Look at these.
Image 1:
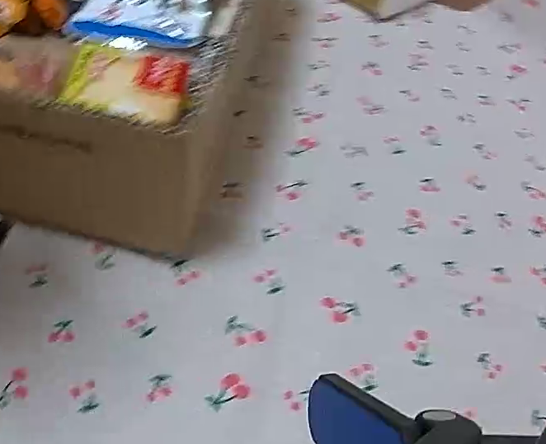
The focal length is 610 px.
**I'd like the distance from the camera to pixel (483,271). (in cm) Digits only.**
31.0

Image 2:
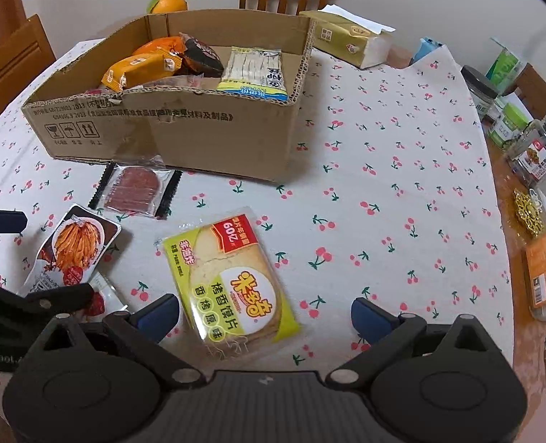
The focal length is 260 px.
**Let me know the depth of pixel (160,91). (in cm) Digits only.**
14.3

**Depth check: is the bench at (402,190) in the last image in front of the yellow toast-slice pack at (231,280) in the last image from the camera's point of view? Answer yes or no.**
No

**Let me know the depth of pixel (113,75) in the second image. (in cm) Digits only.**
22.3

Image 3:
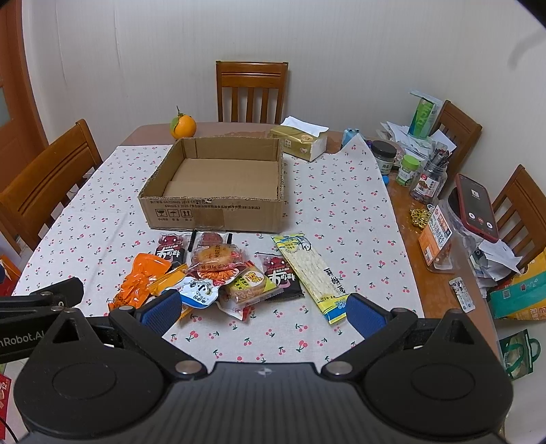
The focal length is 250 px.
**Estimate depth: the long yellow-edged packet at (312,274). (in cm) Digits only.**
39.0

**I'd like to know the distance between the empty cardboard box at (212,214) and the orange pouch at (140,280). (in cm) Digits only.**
16.6

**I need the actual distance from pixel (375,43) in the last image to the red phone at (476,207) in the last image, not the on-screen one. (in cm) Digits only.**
125.1

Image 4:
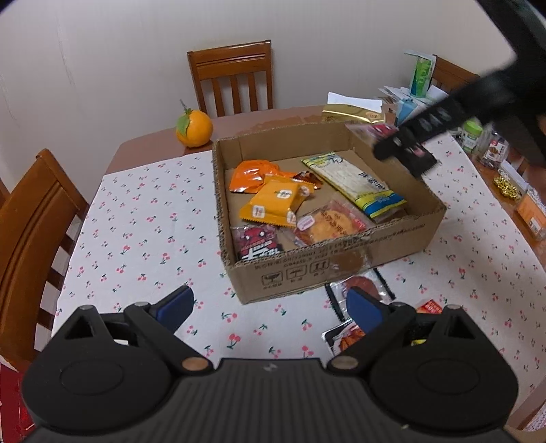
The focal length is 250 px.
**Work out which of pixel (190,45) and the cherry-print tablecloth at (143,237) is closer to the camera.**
cherry-print tablecloth at (143,237)

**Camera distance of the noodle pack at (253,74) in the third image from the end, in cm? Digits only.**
24.8

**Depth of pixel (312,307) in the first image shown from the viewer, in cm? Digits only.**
27.6

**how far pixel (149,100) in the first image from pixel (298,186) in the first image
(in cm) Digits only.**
9.1

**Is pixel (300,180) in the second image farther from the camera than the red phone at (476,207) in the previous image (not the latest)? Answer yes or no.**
No

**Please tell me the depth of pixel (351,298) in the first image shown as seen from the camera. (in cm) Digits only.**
28.3

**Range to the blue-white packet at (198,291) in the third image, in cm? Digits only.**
31.0

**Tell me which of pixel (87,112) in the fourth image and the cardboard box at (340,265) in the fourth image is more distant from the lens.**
pixel (87,112) in the fourth image

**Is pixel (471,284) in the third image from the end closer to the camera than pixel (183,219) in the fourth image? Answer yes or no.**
Yes

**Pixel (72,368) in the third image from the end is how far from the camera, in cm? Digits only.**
4.5

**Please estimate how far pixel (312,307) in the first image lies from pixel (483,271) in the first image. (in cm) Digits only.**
10.1

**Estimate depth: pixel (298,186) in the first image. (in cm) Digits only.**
32.3

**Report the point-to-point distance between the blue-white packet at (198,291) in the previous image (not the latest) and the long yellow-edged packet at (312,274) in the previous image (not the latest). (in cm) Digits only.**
17.8

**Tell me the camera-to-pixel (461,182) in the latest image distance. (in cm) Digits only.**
39.7

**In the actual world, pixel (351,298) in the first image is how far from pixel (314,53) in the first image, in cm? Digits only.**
19.3

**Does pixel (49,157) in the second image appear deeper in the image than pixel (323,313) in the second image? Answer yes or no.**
Yes

